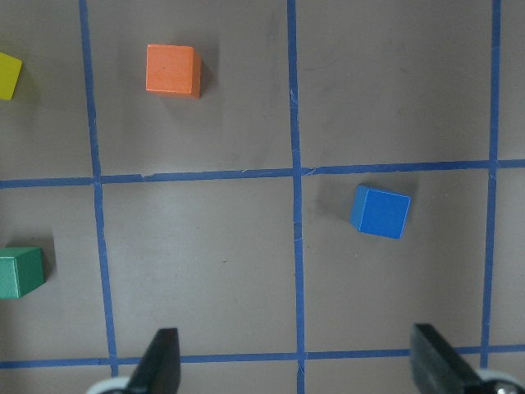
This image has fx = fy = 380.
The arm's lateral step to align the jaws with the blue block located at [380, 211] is 11.5 cm to the right.
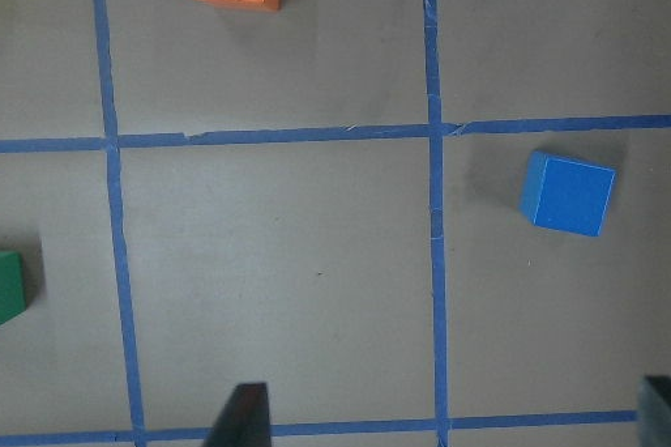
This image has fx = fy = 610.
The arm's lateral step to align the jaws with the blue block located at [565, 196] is 9.8 cm to the right.
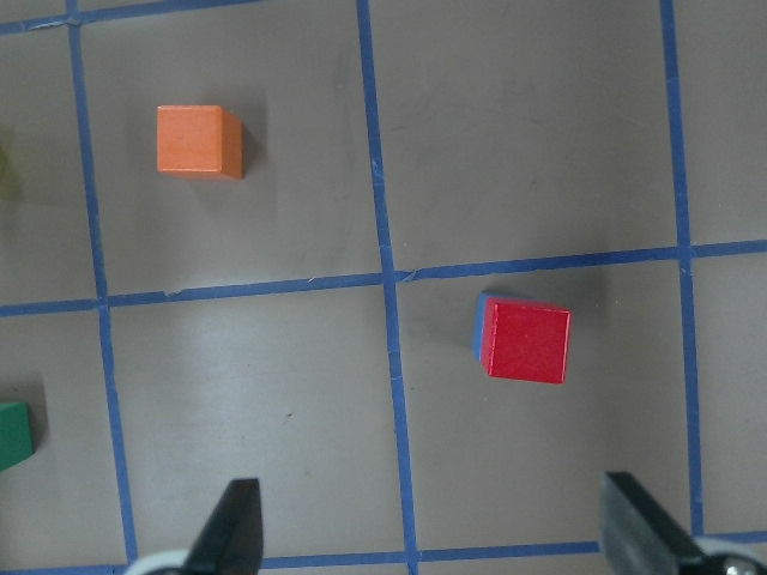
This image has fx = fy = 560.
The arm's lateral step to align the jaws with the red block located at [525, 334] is 7.7 cm to the right.
